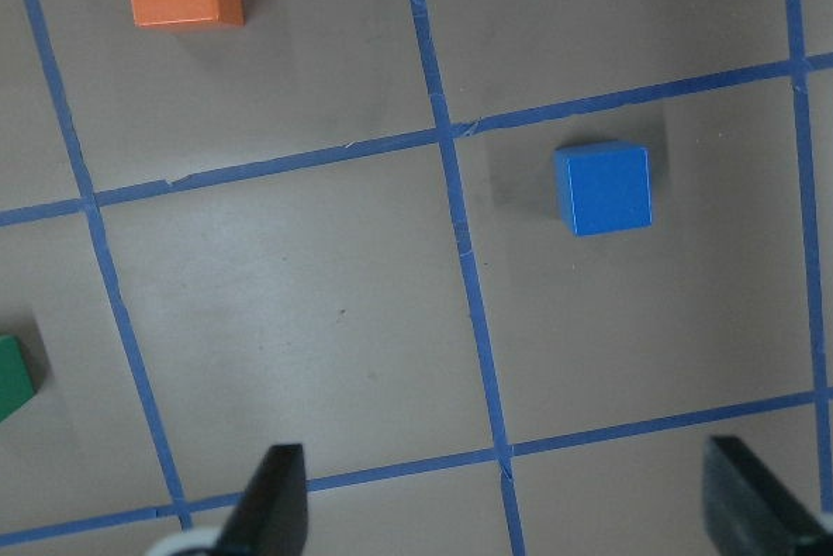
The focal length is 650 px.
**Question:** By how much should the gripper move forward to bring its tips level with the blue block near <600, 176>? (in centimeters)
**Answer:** 23.5 centimeters

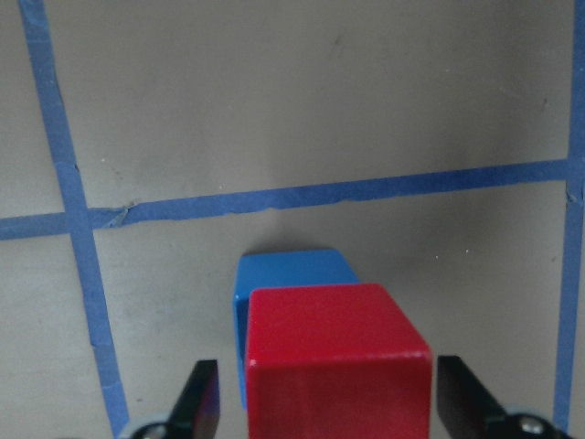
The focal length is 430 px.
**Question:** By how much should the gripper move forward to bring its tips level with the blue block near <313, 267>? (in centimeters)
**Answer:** 2.3 centimeters

